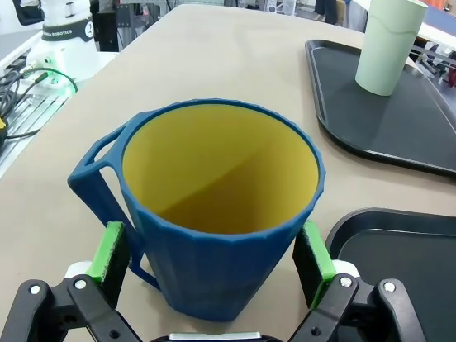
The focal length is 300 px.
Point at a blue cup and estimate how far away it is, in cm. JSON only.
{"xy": [221, 178], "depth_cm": 16.6}
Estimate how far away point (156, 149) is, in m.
0.136
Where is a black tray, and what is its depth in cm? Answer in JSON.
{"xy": [410, 130], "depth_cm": 34.1}
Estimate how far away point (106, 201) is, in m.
0.139
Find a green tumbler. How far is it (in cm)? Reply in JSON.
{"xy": [396, 16], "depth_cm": 31.4}
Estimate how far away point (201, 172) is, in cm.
16.3
